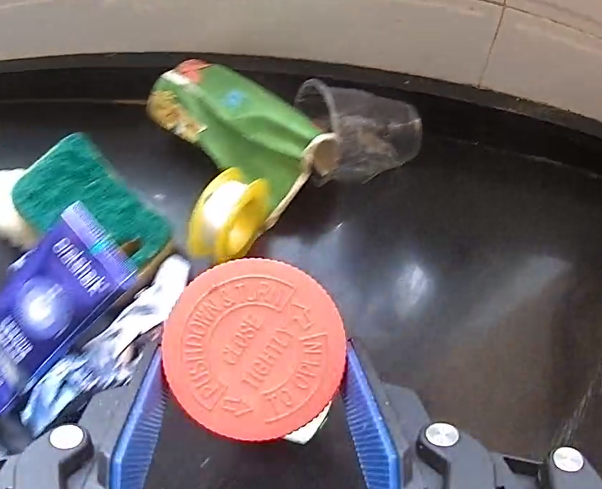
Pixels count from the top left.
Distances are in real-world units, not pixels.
Q1. Point column 581, row 116 and point column 360, row 103: distance?
A1. Roughly 7.3 inches.

Q2. I want to know how far the red round lid is from the camera.
A2. Roughly 4.3 inches.

Q3. how far apart point column 139, row 458 and point column 36, row 393
A3. Roughly 6.0 inches.

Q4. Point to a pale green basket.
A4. Pale green basket not visible.

